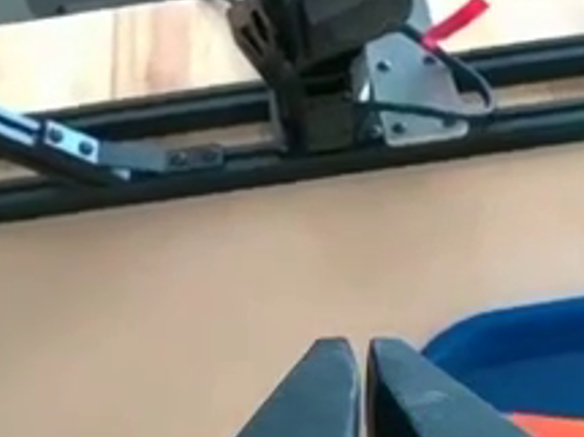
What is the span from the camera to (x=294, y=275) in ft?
1.68

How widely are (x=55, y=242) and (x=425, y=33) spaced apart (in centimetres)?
27.8

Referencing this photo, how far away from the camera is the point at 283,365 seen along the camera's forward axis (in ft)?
1.56

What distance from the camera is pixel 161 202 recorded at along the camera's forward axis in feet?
1.81

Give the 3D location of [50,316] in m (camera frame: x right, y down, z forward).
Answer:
(-0.140, 0.057, 0.511)

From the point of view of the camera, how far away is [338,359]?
98mm

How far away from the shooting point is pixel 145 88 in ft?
2.02

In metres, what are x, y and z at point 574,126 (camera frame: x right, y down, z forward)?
(0.173, -0.057, 0.545)

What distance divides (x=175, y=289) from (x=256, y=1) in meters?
0.17

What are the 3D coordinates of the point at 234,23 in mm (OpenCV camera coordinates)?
(-32, -109, 498)

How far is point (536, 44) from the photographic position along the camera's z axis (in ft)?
1.90

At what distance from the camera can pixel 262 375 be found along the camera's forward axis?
0.47m

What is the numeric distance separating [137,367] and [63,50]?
27.5cm

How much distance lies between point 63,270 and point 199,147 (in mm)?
111

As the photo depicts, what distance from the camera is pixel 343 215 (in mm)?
534

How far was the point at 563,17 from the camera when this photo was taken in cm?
60.2
